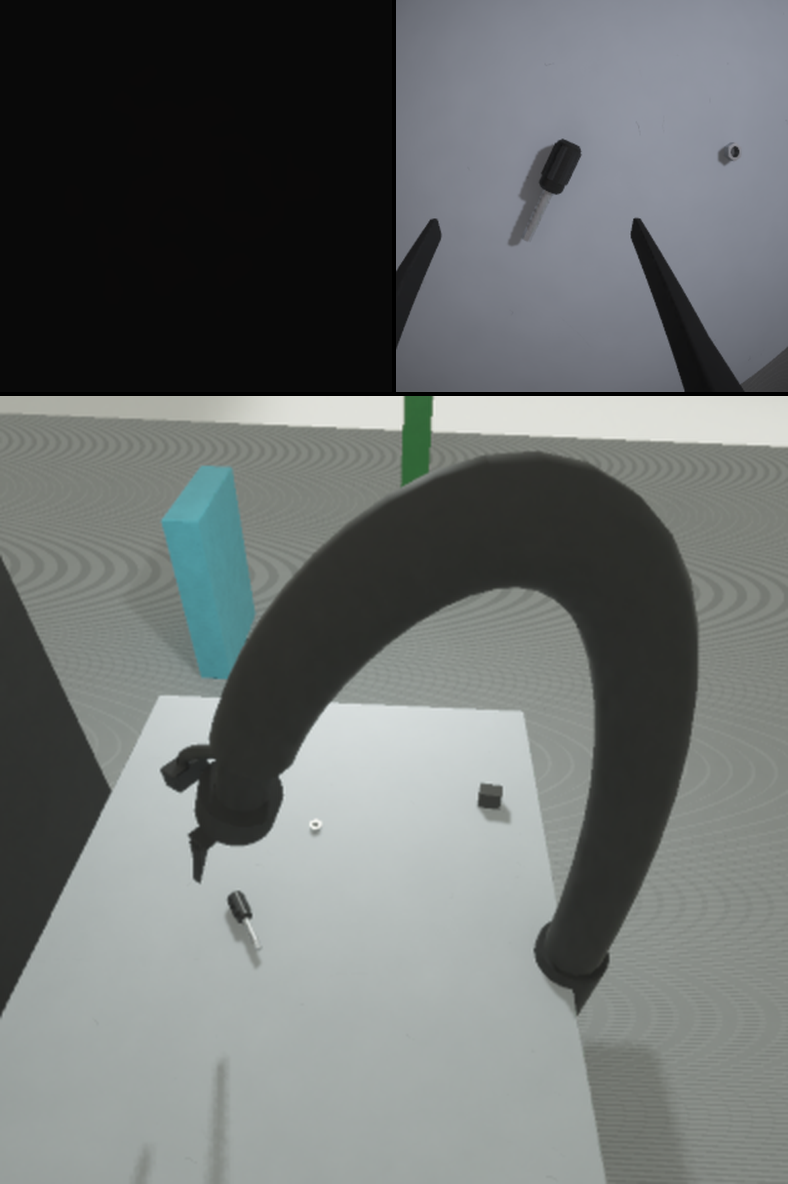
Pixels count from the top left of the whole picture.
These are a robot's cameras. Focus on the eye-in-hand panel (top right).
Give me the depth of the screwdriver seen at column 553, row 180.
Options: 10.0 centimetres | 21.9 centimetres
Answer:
21.9 centimetres
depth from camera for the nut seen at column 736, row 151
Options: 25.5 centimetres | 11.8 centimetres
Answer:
25.5 centimetres
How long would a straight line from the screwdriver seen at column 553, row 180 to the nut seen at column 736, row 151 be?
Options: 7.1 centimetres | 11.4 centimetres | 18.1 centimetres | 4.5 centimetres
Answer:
18.1 centimetres
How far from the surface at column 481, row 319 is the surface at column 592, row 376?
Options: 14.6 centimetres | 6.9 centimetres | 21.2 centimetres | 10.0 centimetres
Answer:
14.6 centimetres
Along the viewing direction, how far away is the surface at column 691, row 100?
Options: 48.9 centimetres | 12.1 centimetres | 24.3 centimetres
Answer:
24.3 centimetres
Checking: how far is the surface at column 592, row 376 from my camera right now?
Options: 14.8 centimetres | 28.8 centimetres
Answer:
28.8 centimetres
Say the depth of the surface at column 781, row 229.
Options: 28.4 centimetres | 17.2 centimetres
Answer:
28.4 centimetres
